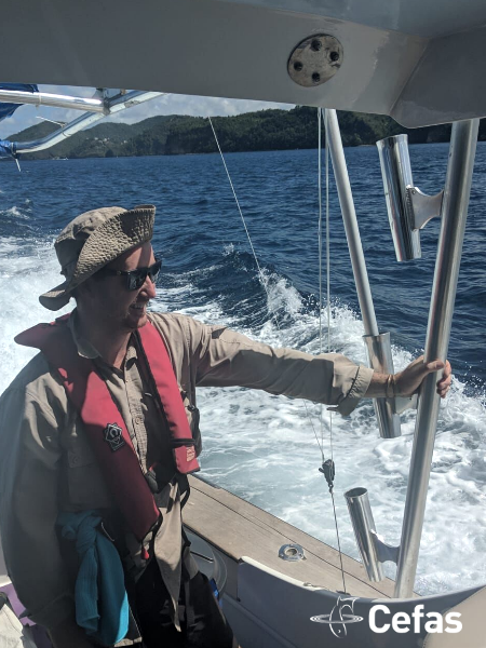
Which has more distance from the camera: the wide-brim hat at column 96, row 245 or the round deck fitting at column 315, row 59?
The wide-brim hat is more distant.

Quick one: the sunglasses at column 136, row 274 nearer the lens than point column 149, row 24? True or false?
False

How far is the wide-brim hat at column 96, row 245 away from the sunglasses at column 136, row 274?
approx 12.2 centimetres

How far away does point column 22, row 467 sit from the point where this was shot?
It's 200.8 centimetres away.

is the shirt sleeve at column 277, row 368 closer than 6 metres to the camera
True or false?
True

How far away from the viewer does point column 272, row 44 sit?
I'd estimate 167.3 centimetres.

